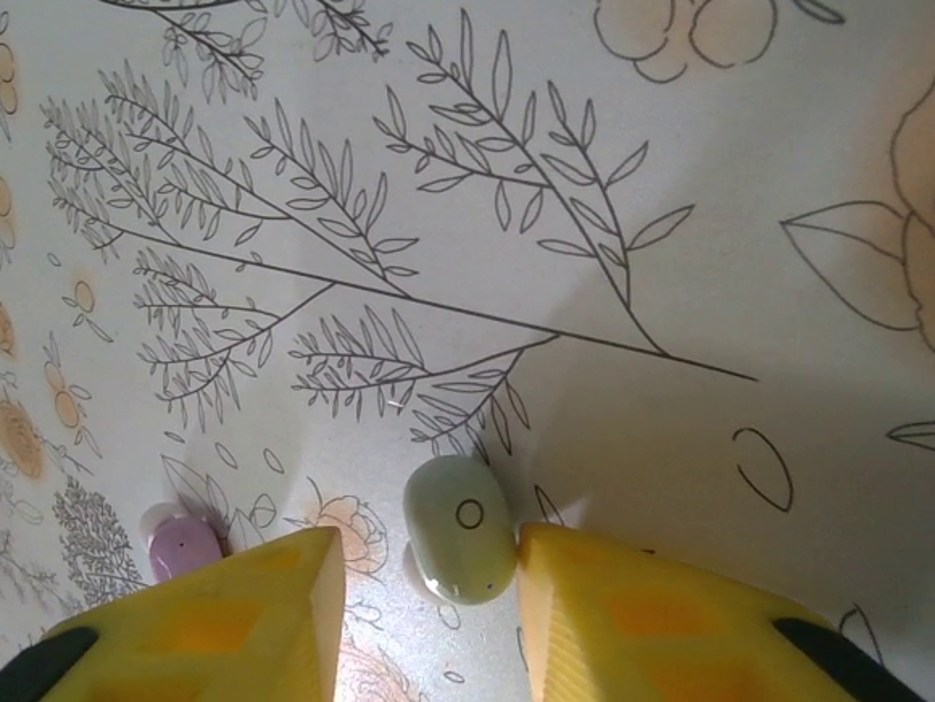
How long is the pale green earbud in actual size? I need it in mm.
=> 22
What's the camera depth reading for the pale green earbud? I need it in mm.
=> 91
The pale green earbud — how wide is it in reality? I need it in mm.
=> 15
